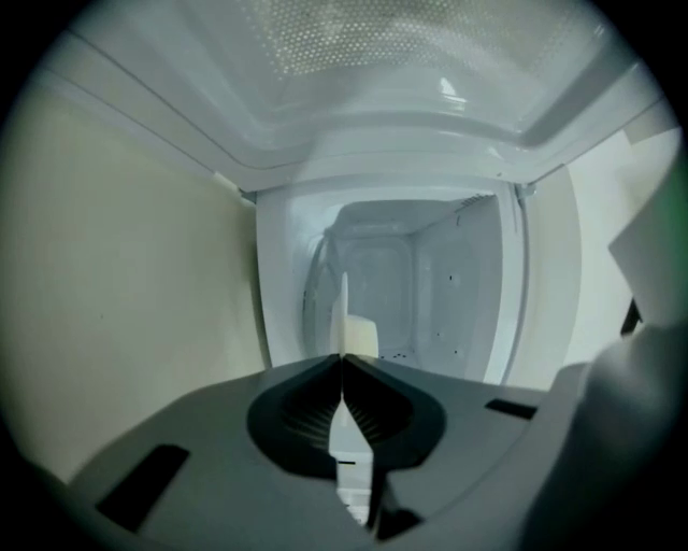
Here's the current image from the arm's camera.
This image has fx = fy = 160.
Can you tell if the surface at <373, 277> is closer to the camera than the surface at <382, 379>? Reply YES or NO. Answer: NO
Would the surface at <349, 232> be more than 500 millimeters from the camera in this shot? Reply YES or NO. Answer: NO
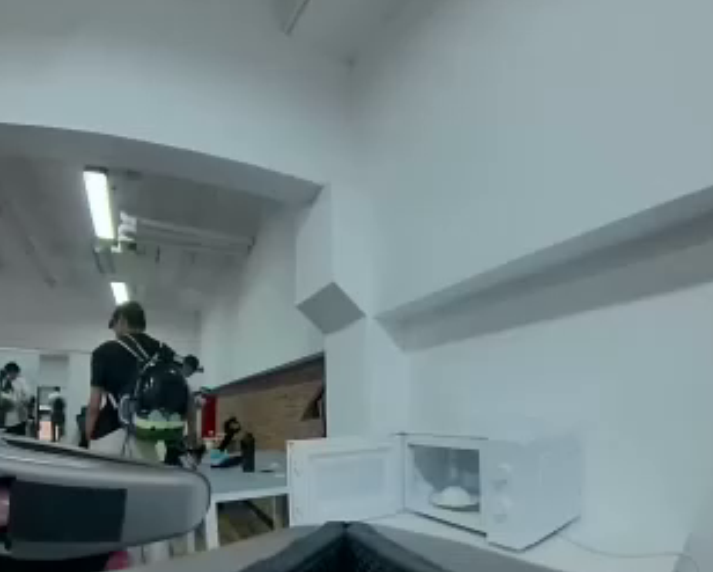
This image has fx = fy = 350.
Can you tell if the surface at <255, 225> is closer to the camera than the plate at <454, 496>? Reply YES or NO. Answer: NO
Would the surface at <538, 167> be more than 390 millimeters from the camera in this shot? Reply YES or NO. Answer: YES
